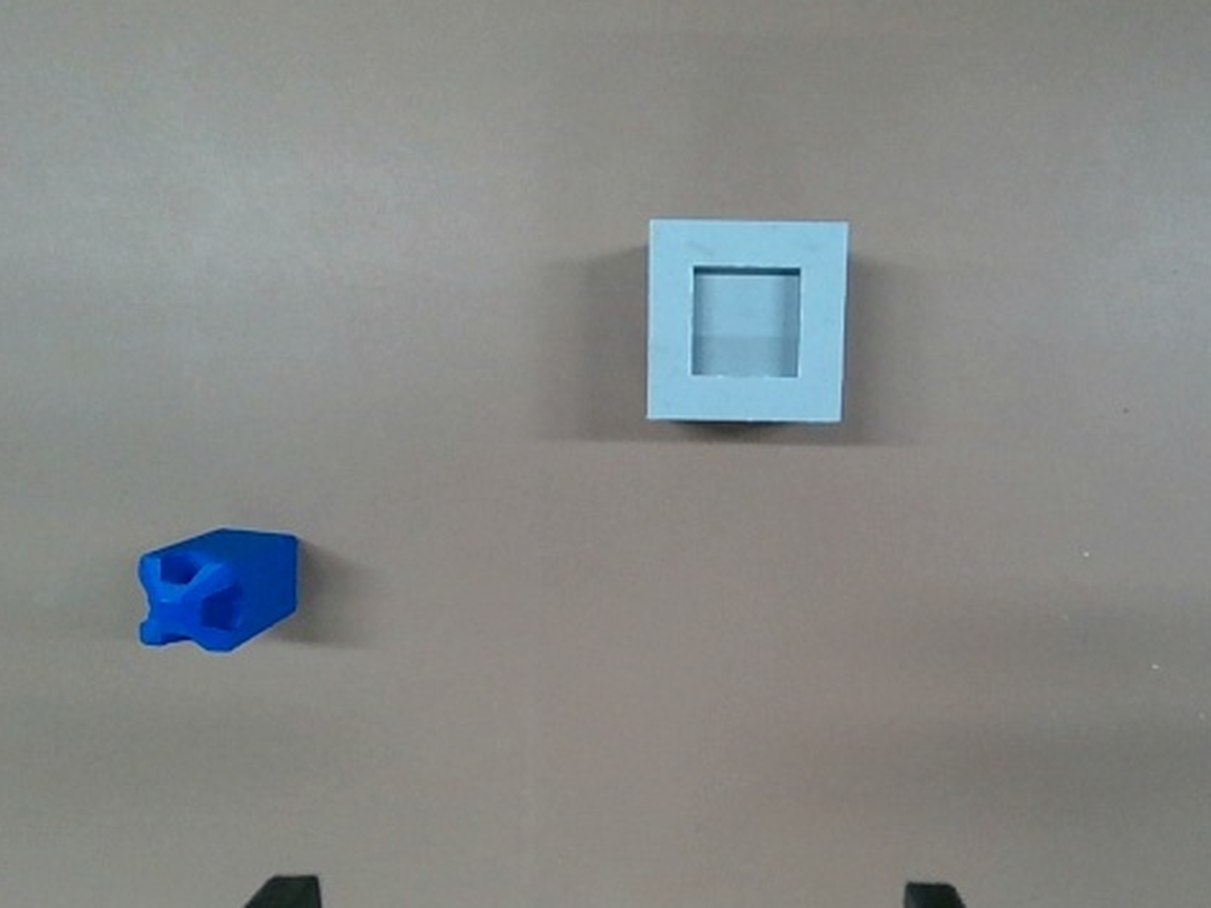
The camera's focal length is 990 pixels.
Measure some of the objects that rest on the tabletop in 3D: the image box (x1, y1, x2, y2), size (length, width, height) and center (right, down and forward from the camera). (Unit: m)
1. blue plastic block: [138, 528, 298, 653]; [0.051, 0.049, 0.092]; [-0.196, 0.068, 0.523] m

